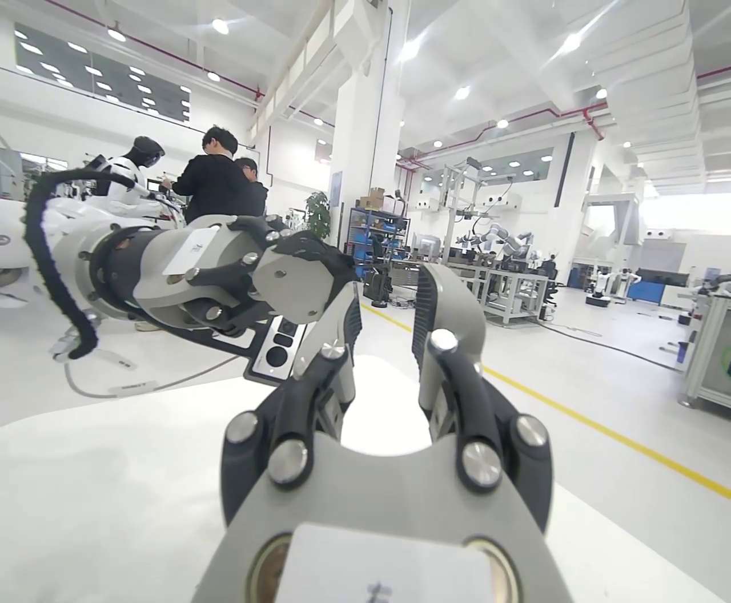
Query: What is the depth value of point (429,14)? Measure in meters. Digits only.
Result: 4.47
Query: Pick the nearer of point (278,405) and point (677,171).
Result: point (278,405)
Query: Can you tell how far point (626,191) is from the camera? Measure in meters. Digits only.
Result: 6.08
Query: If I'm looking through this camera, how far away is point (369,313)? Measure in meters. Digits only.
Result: 3.55
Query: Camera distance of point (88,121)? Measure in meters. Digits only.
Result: 4.43
